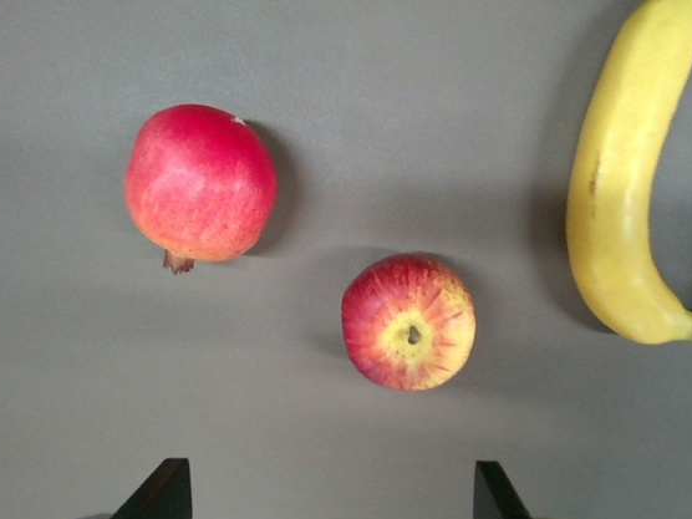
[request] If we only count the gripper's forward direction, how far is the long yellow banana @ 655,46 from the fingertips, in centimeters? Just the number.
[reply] 7.6
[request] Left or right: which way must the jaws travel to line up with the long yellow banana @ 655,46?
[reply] right
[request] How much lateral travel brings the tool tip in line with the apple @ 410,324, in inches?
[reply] 1.3 right
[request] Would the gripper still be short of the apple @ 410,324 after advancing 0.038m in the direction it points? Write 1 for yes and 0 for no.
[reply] 1
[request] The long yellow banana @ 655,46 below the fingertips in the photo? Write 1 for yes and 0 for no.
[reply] 0
